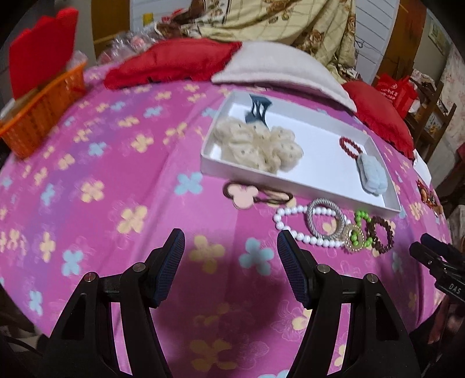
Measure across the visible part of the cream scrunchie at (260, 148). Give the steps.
Real size ≈ 13.2 cm
Edge pixels: (211, 134), (302, 156)
Size in the image = sqrt((302 - 211)^2 + (156 - 134)^2) = 94 px
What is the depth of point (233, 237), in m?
0.188
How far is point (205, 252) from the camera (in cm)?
17.5
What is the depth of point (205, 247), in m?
0.178
